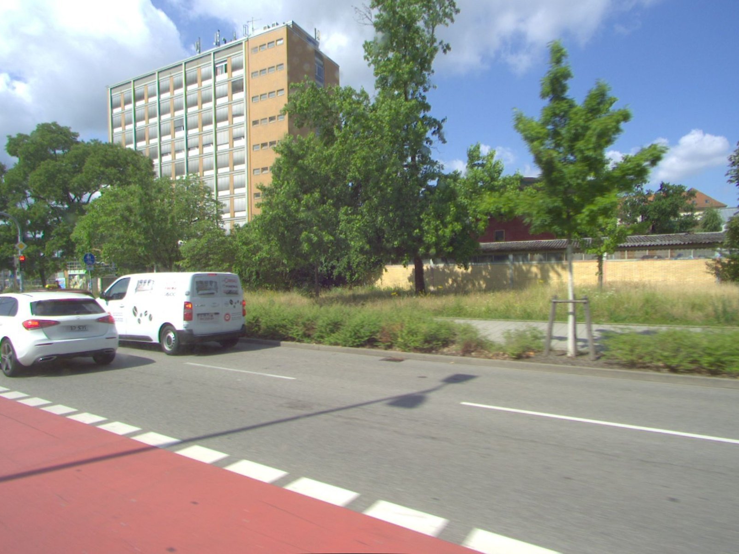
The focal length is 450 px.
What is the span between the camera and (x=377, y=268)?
33331 mm

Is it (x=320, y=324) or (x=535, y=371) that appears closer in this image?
(x=535, y=371)

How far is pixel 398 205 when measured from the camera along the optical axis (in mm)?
20579

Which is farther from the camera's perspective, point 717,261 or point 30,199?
point 30,199

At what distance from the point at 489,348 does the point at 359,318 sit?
3066 mm

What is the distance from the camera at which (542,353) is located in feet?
30.9

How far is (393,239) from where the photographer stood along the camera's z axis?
71.2 ft

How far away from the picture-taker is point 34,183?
163 feet

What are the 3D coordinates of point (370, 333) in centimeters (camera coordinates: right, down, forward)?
(2, 127, 1070)

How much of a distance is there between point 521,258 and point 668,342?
71.1ft

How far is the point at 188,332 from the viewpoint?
9.90m

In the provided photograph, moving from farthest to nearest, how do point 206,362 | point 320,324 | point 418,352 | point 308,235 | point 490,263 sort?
point 490,263
point 308,235
point 320,324
point 418,352
point 206,362

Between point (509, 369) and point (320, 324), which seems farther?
point (320, 324)

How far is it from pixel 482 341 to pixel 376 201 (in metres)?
13.9

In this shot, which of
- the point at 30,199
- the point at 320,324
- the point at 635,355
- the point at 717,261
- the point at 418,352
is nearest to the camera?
the point at 635,355

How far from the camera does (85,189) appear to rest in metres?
50.8

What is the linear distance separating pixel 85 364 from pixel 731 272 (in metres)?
28.3

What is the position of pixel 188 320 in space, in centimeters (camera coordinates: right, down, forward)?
(-406, 93, 995)

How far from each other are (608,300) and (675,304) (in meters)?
2.04

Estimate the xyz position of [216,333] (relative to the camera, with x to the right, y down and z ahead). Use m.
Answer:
(-3.57, 1.26, 10.39)

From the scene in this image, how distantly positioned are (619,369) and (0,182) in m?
63.7

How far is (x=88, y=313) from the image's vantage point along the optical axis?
8.25 meters

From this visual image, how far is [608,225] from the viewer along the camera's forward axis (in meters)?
8.05
